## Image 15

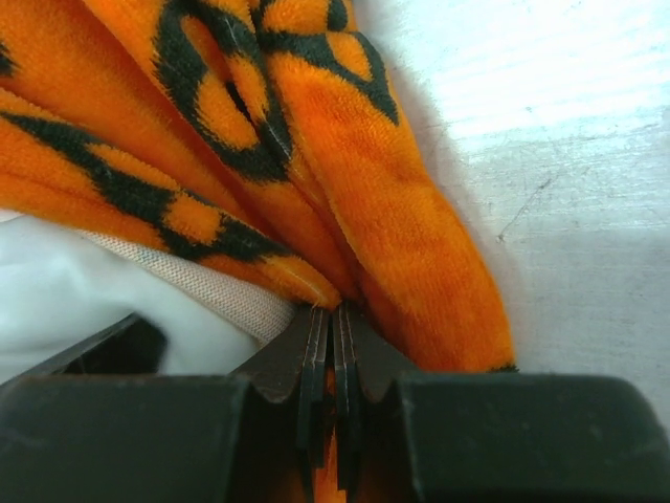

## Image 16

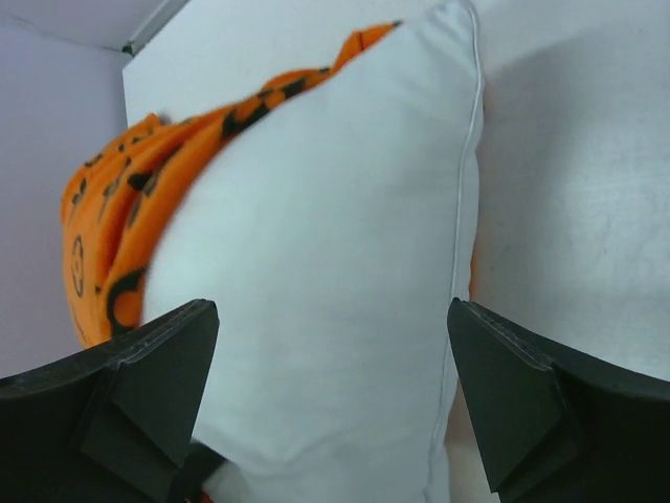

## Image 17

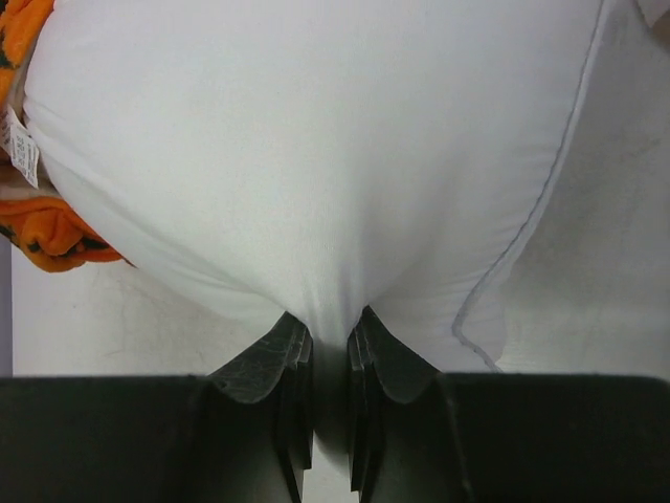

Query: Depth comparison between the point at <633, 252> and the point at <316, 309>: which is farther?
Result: The point at <633, 252>.
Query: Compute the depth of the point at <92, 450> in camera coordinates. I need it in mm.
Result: Around 30mm.
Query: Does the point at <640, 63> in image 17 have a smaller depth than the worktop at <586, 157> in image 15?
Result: No.
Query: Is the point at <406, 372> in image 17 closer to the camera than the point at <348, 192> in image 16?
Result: Yes.
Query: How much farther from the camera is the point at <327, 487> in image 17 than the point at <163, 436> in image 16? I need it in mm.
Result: 293mm.
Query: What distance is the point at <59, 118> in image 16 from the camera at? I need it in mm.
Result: Around 749mm.
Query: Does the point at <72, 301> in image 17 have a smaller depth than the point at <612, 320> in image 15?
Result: No.
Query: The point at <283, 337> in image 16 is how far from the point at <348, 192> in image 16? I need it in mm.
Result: Around 94mm.
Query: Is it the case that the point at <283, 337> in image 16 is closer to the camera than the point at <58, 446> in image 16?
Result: No.
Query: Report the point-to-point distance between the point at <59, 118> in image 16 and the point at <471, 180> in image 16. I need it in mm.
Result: Around 799mm.
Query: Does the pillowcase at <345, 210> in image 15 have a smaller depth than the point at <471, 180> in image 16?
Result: Yes.
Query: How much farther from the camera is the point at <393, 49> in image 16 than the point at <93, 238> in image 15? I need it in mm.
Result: 143mm.
